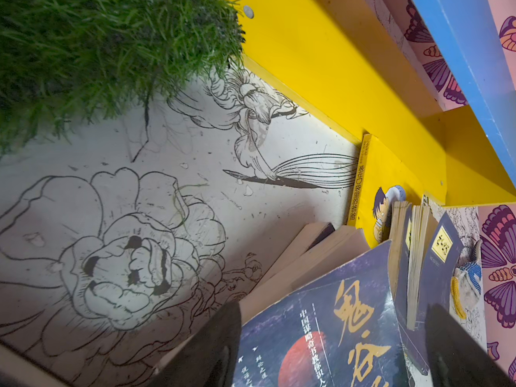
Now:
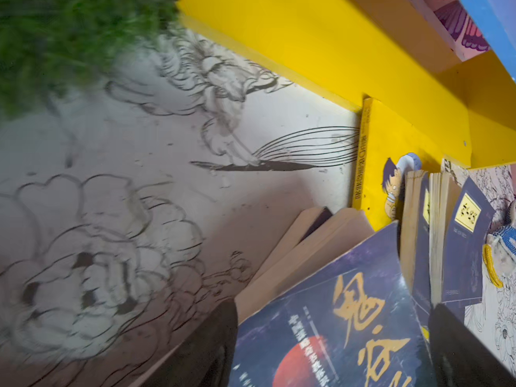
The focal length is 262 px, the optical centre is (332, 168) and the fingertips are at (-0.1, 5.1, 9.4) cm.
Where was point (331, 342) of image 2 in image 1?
[328, 339]
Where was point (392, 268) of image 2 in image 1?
[383, 280]
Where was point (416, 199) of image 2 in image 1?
[401, 226]
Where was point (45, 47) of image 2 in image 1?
[149, 68]
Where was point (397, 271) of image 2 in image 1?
[386, 283]
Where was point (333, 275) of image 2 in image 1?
[338, 279]
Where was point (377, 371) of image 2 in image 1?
[361, 373]
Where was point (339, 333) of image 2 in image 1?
[335, 332]
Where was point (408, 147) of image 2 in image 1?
[396, 180]
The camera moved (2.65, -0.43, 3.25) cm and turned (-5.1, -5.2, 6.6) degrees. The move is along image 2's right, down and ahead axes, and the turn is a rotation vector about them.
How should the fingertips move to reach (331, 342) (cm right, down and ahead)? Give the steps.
In image 1: (328, 339)
Lens distortion: small
Without the rotation = (328, 339) rotated by (5.1, 5.2, -6.6) degrees = (369, 306)
Disparity in x = 369 - 331 = 38 px
Pixels from centre = 369 - 332 = 37 px
Depth = (focal length · move right - pixels from centre · move ahead) / disparity = (262 · 2.65 - 37 · 3.25) / 38 = (694.3 - 120.25) / 38 = 574.05 / 38 = 15.1 cm
Right of the camera ≈ -0.1 cm
Down from the camera ≈ 9.4 cm
Offset = (right, down, depth) - fingertips = (-0.1, 9.4, 15.1) - (-0.1, 5.1, 9.4) = (0.0, 4.3, 5.7) cm
Would the fingertips close on that exact spot? no
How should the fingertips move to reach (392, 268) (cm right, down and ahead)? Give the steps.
In image 1: (383, 280)
Lens distortion: small
Without the rotation = (383, 280) rotated by (5.1, 5.2, -6.6) degrees = (417, 248)
Disparity in x = 417 - 392 = 25 px
Pixels from centre = 417 - 332 = 85 px
Depth = (focal length · move right - pixels from centre · move ahead) / disparity = (262 · 2.65 - 85 · 3.25) / 25 = (694.3 - 276.25) / 25 = 418.05 / 25 = 16.7 cm
Right of the camera ≈ 3.9 cm
Down from the camera ≈ 5.9 cm
Offset = (right, down, depth) - fingertips = (3.9, 5.9, 16.7) - (-0.1, 5.1, 9.4) = (4.0, 0.8, 7.3) cm
Would the fingertips close on that exact spot? no
